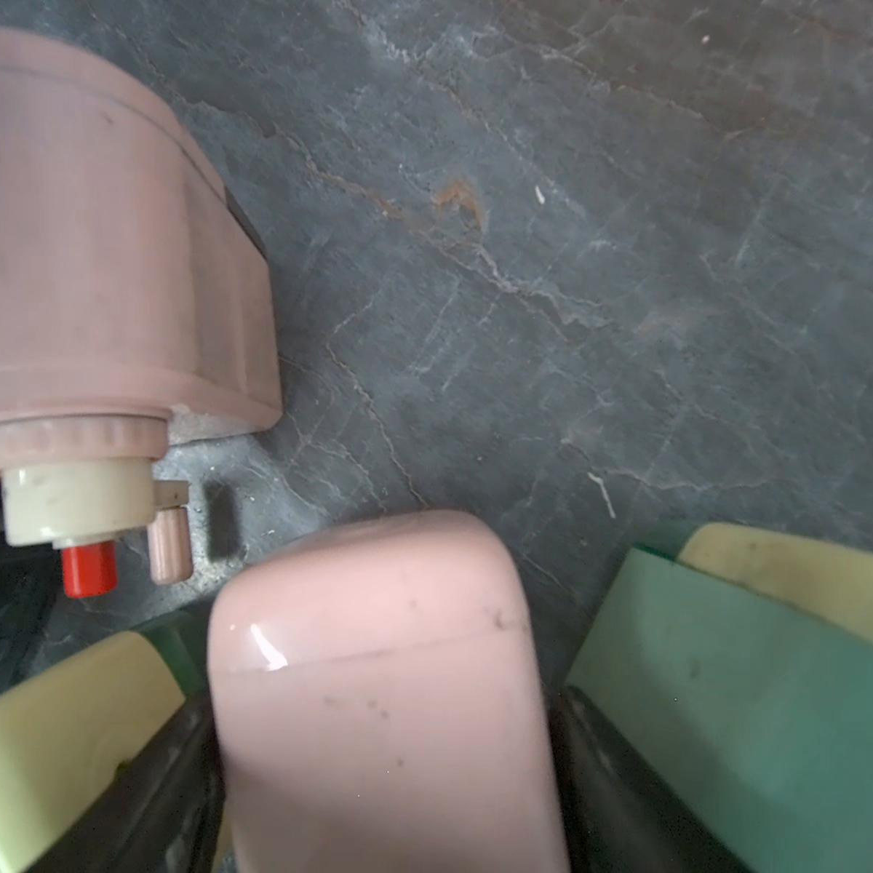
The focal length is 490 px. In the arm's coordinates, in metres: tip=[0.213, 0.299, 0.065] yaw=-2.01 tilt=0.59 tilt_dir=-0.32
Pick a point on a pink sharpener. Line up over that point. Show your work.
Pink sharpener: at (384, 682)
Going straight down, the gripper lands at: (389, 712)
Gap right in the picture ≈ 0.000 m
Gap up in the picture ≈ 0.013 m
Picture right, in the arm's axes = (cos(yaw), sin(yaw)) = (cos(-2.01), sin(-2.01)) = (-0.425, -0.905)
Picture up, in the arm's axes = (-sin(yaw), cos(yaw)) = (0.905, -0.425)
Move = gap right × picture right + gap up × picture up = 0.000 × (-0.425, -0.905) + 0.013 × (0.905, -0.425) = (0.012, -0.006) m
Target = tip + move = (0.213, 0.299) + (0.012, -0.006) = (0.225, 0.293) m
Distance to move = √(0.012² + (-0.006)²) = 0.013 m
Already lined up (within 0.02 m)? 0.013 < 0.02, so yes
